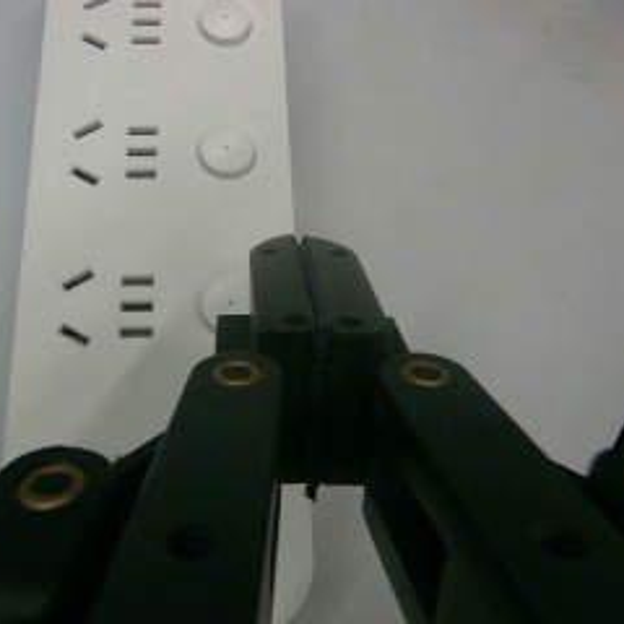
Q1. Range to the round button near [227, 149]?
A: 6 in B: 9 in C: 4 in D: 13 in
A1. A

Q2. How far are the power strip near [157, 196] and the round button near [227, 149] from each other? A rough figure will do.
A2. 1 in.

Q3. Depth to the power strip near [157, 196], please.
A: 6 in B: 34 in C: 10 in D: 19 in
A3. A

